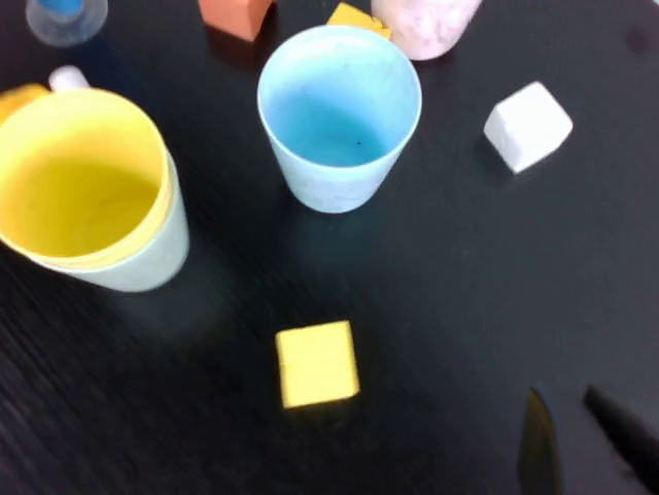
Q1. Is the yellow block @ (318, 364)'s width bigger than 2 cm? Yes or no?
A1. Yes.

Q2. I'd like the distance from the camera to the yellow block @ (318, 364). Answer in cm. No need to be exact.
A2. 33 cm.

